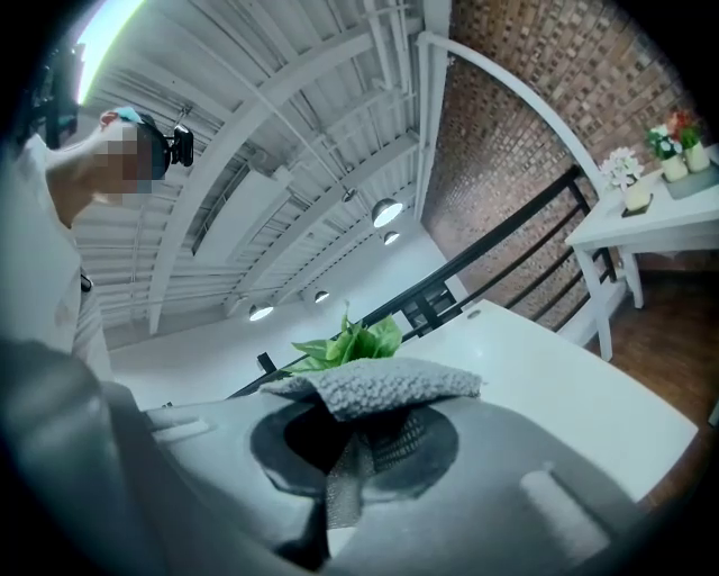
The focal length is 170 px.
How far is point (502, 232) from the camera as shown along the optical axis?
29.75 inches

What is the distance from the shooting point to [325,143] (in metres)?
1.706

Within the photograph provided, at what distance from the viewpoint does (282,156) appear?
64.51 inches

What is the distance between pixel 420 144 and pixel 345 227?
2.817 meters

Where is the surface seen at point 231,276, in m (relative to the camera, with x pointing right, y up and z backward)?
(-2.739, 0.309, -3.106)

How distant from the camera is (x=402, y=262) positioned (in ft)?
17.355

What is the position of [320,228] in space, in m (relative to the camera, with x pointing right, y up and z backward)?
(-0.939, 1.445, -3.791)

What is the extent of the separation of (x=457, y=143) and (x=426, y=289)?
2.248 metres

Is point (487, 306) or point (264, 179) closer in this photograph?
point (487, 306)

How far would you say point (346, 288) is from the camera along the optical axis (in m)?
5.760

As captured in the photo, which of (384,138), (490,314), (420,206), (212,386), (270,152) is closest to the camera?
(490,314)

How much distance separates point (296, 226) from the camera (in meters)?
2.942

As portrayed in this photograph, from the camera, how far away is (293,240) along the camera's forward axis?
2.985 metres

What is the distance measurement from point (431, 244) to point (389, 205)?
349.9 cm

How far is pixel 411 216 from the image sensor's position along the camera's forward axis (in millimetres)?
5117

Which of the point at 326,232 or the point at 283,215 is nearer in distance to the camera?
the point at 283,215

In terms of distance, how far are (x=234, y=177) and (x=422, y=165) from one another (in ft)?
10.197

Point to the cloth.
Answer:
(382,387)
